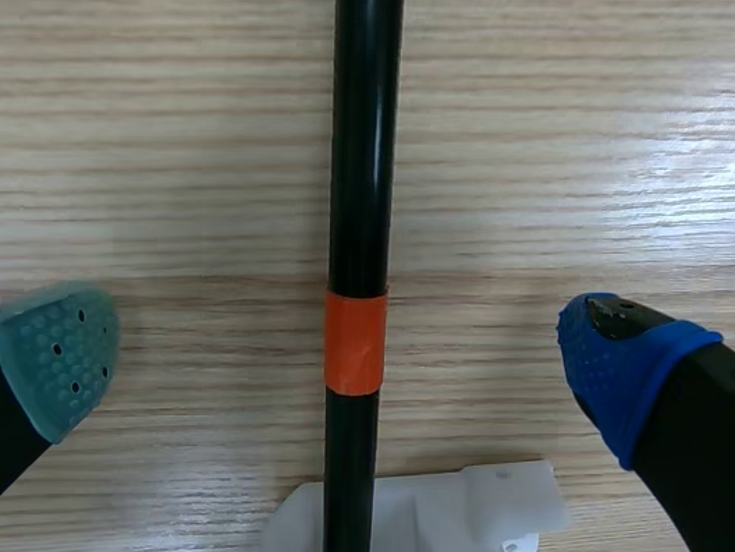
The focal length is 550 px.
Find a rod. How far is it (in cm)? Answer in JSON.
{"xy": [359, 169], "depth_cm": 10.1}
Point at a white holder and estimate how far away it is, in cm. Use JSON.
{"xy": [414, 547], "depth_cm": 15.5}
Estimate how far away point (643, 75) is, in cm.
12.5
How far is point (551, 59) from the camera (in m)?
0.121
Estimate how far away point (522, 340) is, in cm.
15.3
